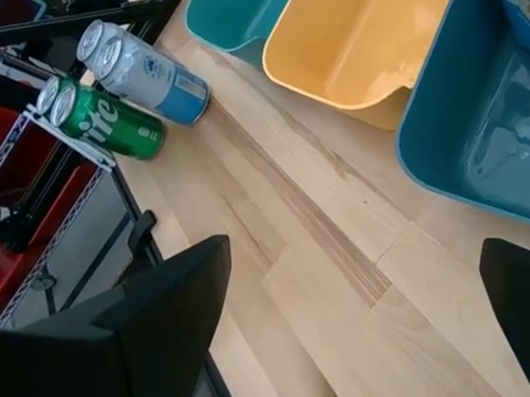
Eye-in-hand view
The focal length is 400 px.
**Question:** Hooking the yellow tray at (349, 43) and towing it rightward across the picture would take it which way, away from the centre or toward the centre?
**Answer:** away from the centre

**Question:** Dragging the green can at (91, 116) to the left in the image: away from the centre or toward the centre?
**Answer:** away from the centre

